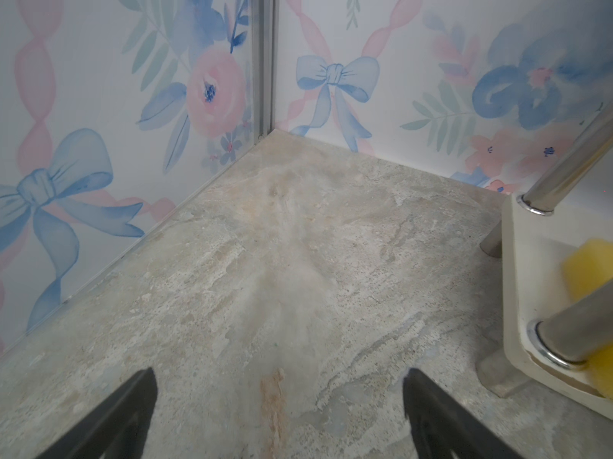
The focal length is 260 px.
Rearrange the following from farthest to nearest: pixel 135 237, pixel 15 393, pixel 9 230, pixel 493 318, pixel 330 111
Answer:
pixel 330 111 > pixel 135 237 > pixel 493 318 > pixel 9 230 > pixel 15 393

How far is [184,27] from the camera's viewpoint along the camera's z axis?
0.30m

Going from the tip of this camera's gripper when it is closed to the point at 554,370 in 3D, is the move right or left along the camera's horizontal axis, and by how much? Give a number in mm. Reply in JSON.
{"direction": "right", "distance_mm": 155}

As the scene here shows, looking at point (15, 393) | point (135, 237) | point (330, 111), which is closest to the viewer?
point (15, 393)

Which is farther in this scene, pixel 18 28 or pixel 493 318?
pixel 493 318

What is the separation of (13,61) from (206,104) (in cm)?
22.7

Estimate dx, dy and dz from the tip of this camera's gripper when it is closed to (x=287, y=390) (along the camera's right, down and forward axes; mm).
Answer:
(-4, 63, 103)

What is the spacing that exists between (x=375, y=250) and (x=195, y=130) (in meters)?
0.30

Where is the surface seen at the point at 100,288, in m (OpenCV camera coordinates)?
(-0.200, 0.054, 0.228)

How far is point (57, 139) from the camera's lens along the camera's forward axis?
20.8 centimetres

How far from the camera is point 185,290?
0.24 metres

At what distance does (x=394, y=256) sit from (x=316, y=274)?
0.10 m

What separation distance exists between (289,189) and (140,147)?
0.646 feet

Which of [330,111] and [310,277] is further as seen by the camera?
[330,111]

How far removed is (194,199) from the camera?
0.33 metres

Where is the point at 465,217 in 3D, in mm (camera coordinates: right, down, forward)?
(214, -15, 378)

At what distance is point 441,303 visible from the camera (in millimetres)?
270

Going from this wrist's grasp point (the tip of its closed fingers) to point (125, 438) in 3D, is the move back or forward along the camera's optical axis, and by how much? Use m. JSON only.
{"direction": "back", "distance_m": 0.022}

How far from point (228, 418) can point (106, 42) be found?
0.32 m

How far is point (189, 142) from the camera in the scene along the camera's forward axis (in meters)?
0.37

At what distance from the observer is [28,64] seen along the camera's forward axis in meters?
0.18

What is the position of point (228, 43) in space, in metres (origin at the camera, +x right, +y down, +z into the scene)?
(-0.120, -0.263, 0.385)

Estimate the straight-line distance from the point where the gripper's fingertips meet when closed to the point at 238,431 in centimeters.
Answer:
11.8

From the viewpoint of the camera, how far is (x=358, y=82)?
1.465ft

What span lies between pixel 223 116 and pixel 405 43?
11.56 inches

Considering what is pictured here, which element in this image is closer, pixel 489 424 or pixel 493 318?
pixel 489 424

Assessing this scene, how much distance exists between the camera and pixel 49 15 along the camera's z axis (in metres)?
0.18
